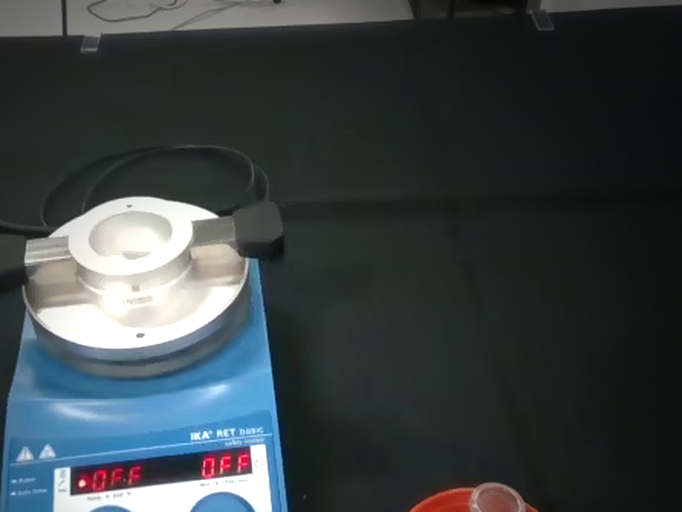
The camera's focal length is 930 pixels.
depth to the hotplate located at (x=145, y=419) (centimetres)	54.4
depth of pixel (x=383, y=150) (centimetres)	85.4
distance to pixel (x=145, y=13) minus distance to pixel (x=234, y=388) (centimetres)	216.3
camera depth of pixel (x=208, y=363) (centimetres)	57.1
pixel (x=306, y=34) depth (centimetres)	102.6
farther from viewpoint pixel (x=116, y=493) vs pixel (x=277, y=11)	pixel (x=277, y=11)
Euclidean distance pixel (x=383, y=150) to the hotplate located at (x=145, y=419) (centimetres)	39.6
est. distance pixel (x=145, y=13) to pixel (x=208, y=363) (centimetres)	234.0
